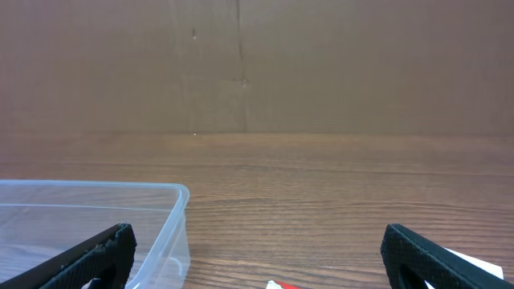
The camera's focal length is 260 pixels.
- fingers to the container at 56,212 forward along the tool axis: 17.8 cm
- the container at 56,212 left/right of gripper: Left
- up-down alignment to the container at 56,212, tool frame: Down 13.7 cm
